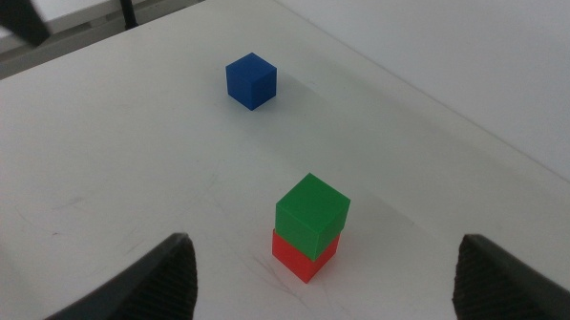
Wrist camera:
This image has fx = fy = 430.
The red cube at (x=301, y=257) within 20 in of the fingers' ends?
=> yes
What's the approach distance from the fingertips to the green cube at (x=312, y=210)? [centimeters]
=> about 23.9 cm
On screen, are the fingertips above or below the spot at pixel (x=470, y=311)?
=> above
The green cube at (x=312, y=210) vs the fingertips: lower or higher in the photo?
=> higher
